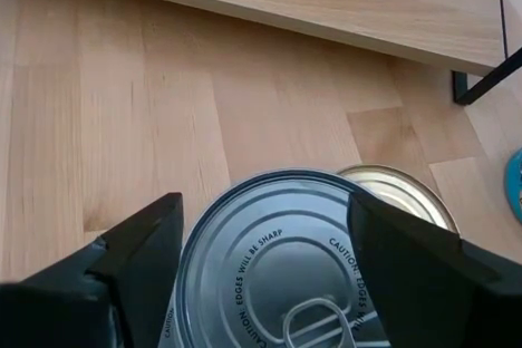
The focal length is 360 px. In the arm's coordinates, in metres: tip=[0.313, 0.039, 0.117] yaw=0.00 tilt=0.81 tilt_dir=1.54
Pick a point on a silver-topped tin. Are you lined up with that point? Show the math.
Silver-topped tin: pixel (282, 270)
Where the gripper would land, going straight down: (256, 229)
Offset right in the image ~ 0.009 m
Offset up in the image ~ -0.014 m
Image right, in the arm's axes = (cos(yaw), sin(yaw)) = (cos(0.00), sin(0.00)) = (1.000, 0.000)
Image up, in the arm's axes = (-sin(yaw), cos(yaw)) = (0.000, 1.000)
Move = offset right * image right + offset up * image up = 0.009 * (1.000, 0.000) + (-0.014) * (0.000, 1.000) = (0.009, -0.014) m
Target = tip + move = (0.313, 0.039) + (0.009, -0.014) = (0.322, 0.025) m
Length of the move = sqrt(0.009**2 + (-0.014)**2) = 0.017 m
Lined up (within 0.02 m)? 0.017 < 0.02, so yes
